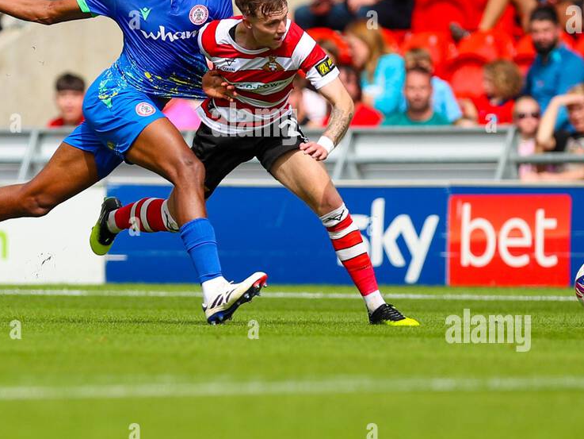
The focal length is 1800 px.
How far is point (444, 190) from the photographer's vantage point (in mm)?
15970

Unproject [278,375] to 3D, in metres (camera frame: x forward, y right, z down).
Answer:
(7.47, -0.06, 0.64)

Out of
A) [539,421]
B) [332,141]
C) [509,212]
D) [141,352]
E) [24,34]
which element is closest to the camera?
[539,421]

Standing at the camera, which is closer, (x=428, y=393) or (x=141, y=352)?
(x=428, y=393)

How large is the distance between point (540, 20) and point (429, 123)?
1.44 m

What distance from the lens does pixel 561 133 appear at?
652 inches

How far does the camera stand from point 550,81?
17272 mm

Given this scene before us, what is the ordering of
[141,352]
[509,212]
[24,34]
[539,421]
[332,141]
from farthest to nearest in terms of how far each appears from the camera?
1. [24,34]
2. [509,212]
3. [332,141]
4. [141,352]
5. [539,421]

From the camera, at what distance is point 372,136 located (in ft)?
54.7

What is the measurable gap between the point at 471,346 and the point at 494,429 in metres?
3.03

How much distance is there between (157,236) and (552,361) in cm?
883

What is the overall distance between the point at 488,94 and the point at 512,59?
772 mm

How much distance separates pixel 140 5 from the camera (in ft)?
34.4

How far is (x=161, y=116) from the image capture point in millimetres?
10309

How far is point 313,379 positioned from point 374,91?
1064 cm

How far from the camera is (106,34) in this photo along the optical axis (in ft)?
65.4

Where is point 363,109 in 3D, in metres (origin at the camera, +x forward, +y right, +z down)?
(17.62, 0.70, -1.08)

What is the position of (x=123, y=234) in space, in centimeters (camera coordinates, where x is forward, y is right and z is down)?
(1666, -157, 14)

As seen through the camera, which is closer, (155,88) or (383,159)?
(155,88)

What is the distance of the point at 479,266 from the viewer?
1595 centimetres

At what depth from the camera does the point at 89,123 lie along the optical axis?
34.4 feet

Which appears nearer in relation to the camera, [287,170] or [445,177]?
[287,170]

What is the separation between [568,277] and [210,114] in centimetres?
595
